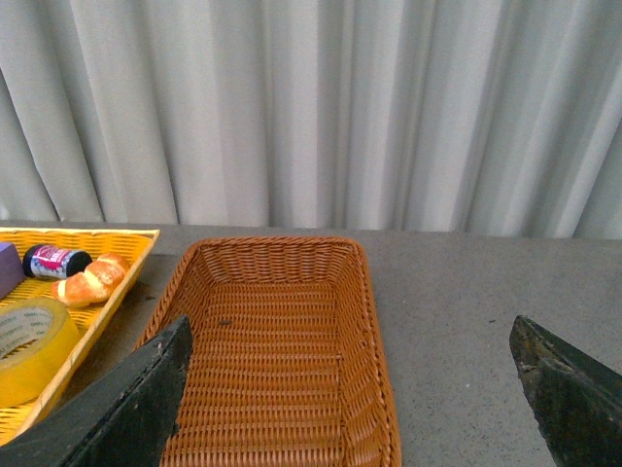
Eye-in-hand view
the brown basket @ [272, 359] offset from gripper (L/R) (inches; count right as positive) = -2.1
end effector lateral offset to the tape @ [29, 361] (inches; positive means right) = -11.1
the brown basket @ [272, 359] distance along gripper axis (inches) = 9.0
